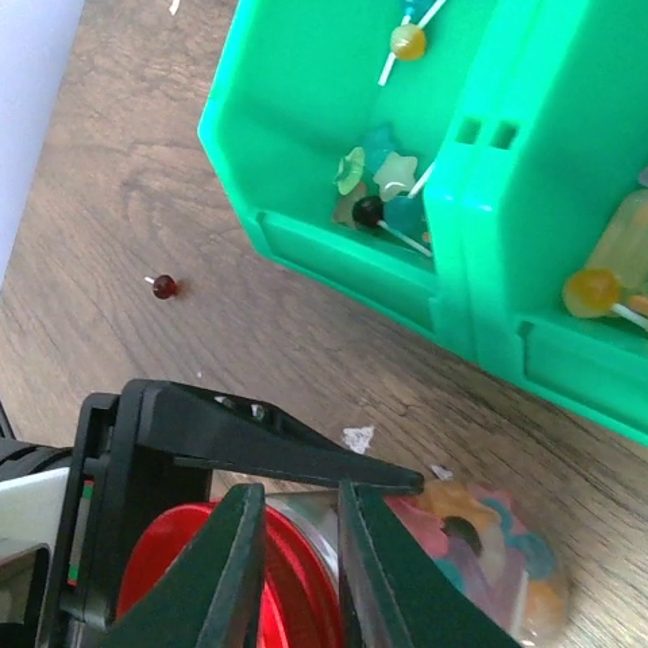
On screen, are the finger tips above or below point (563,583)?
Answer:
above
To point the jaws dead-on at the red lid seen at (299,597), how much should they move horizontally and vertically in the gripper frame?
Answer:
0.0 inches left; 0.5 inches down
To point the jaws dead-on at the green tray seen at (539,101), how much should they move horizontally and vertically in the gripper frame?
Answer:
2.0 inches right; 2.6 inches up
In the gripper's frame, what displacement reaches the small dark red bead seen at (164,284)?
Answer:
3.4 inches left; 1.9 inches down; 9.6 inches forward
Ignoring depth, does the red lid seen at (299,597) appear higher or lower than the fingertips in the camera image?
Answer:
lower
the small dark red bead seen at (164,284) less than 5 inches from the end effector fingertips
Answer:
no
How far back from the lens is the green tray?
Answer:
4.4 inches
